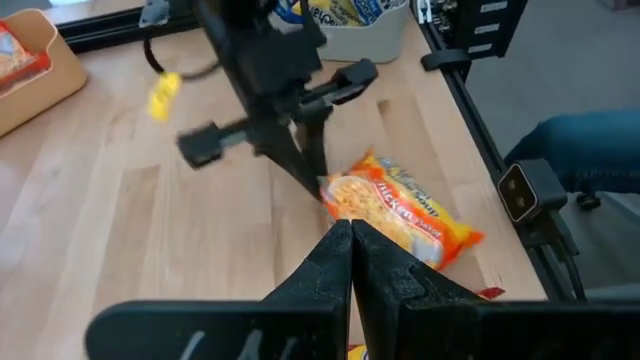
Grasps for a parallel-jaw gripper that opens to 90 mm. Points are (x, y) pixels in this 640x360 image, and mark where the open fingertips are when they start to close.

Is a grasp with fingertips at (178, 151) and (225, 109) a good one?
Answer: No

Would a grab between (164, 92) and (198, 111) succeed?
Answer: Yes

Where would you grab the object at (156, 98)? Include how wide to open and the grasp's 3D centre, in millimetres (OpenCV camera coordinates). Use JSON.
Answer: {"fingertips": [[148, 125], [195, 89]], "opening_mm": 62, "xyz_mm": [-158, -80, 339]}

